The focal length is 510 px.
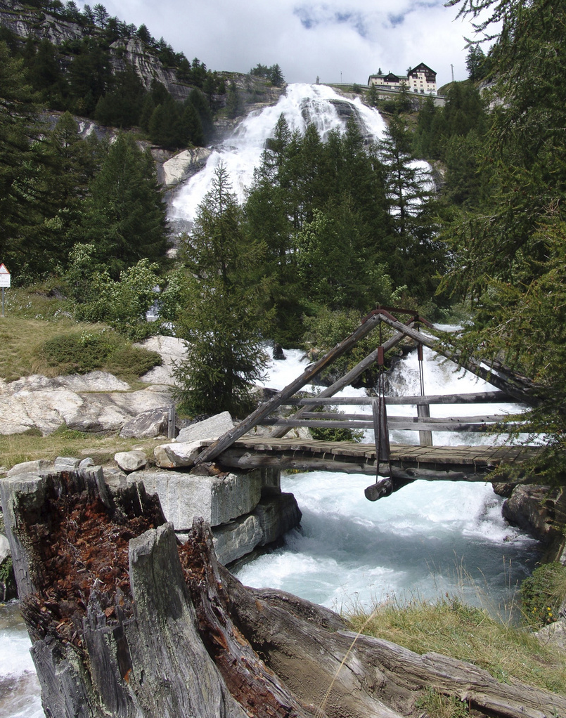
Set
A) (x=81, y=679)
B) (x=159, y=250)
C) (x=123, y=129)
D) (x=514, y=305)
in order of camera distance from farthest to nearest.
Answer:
(x=123, y=129)
(x=159, y=250)
(x=514, y=305)
(x=81, y=679)

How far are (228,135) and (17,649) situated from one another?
68778mm

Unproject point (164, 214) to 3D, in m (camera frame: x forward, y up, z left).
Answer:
(38.08, 10.75, 8.84)

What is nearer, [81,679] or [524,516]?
[81,679]

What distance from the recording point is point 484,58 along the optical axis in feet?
30.2

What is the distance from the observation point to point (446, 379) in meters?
18.7

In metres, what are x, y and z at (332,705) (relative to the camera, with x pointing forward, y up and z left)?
(2.71, -1.83, -0.26)

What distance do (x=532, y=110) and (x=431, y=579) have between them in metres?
7.93

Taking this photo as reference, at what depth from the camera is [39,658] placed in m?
2.31

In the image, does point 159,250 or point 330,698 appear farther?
point 159,250

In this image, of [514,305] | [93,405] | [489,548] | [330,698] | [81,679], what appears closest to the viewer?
[81,679]

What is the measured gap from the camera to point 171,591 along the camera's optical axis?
2453mm

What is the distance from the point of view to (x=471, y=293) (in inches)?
353

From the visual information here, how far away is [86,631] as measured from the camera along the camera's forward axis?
88.3 inches

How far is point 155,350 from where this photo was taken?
18.0 metres

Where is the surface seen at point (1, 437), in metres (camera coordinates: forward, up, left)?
(11.56, -1.77, 6.36)

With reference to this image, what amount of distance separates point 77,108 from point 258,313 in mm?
60673

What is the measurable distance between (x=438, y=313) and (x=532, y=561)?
2460 cm

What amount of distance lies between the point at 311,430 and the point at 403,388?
583 centimetres

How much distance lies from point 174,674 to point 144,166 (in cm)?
4293

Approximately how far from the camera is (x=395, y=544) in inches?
385

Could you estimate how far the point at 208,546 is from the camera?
2.84 metres
